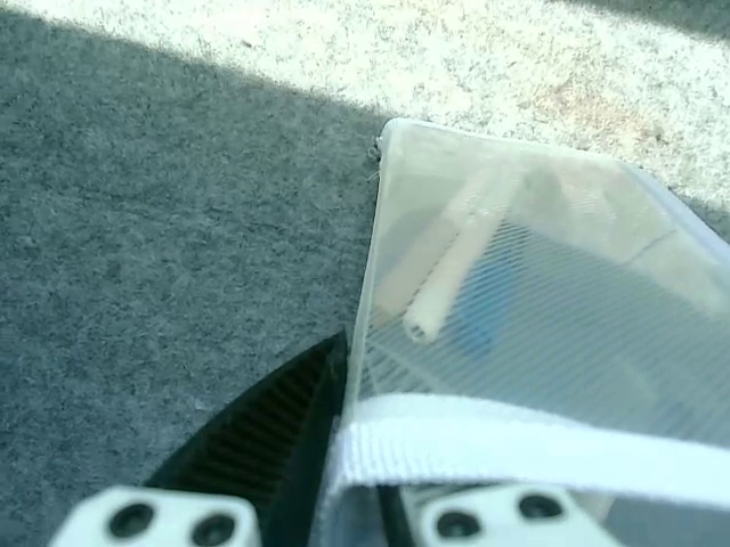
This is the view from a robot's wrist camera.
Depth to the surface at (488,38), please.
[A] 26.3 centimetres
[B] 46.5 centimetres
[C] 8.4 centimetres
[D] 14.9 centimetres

[A] 26.3 centimetres

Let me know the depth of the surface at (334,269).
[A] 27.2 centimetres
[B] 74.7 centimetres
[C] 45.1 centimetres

[A] 27.2 centimetres

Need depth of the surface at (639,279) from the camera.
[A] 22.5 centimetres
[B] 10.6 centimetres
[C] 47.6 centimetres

[A] 22.5 centimetres

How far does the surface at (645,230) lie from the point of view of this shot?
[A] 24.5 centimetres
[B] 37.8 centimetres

[A] 24.5 centimetres

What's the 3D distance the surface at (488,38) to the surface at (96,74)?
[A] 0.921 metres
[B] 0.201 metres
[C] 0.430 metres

[B] 0.201 metres

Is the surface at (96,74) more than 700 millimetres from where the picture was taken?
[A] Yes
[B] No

[B] No

